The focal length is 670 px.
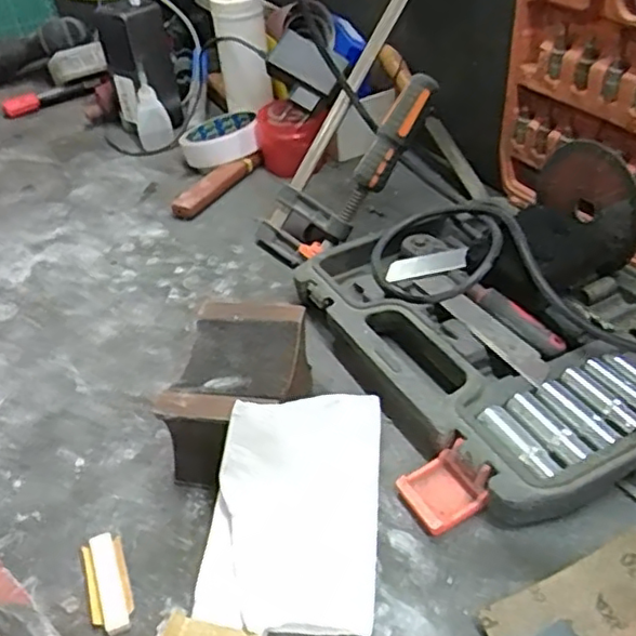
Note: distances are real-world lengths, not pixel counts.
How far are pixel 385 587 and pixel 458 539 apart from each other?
45 millimetres

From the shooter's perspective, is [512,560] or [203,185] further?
[203,185]

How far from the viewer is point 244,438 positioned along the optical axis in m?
0.334

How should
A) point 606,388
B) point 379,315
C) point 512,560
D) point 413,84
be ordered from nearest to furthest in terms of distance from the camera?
1. point 512,560
2. point 606,388
3. point 379,315
4. point 413,84

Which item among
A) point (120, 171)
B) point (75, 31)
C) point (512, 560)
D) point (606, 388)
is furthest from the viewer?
point (75, 31)

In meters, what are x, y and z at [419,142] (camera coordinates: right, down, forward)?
(0.095, -0.165, 0.632)

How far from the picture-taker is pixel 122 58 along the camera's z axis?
0.697 metres

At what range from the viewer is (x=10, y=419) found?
1.414 ft

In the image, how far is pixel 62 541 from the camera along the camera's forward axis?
35.5cm

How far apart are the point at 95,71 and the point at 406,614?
76.8 cm

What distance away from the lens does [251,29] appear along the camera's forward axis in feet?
2.111

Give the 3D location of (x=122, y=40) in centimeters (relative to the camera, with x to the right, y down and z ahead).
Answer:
(-19.5, -27.7, 67.3)

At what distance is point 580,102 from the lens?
0.443 meters

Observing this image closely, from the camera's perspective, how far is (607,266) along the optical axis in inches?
17.37

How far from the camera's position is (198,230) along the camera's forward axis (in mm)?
591

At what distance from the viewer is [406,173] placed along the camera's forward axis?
1.964 feet

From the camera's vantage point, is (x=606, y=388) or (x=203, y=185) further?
(x=203, y=185)

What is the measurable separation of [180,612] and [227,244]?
1.042 ft

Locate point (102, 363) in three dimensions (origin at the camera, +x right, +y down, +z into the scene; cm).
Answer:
(-14.9, 3.2, 46.5)

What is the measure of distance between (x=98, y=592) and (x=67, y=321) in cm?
23.3

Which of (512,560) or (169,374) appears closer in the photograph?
(512,560)

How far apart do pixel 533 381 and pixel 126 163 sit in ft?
1.596

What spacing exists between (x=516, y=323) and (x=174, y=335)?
0.235 m
